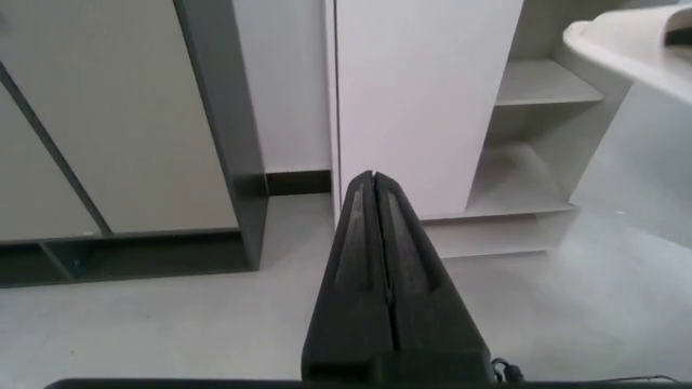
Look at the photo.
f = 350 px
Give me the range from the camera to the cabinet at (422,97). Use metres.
The depth is 0.457 m.
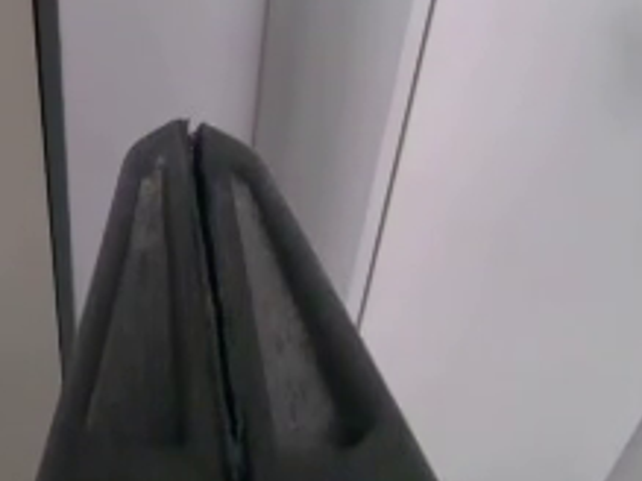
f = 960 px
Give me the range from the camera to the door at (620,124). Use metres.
The depth is 0.495 m.
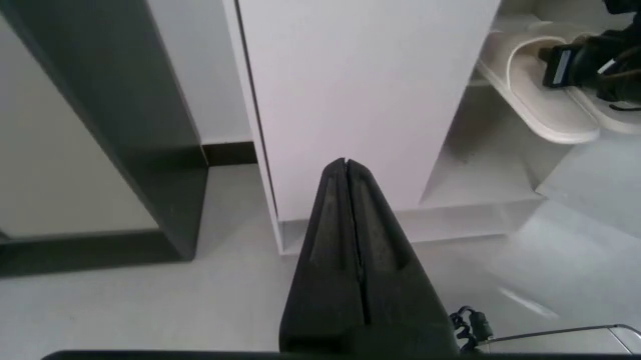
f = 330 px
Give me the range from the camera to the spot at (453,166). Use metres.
The depth is 0.528 m.
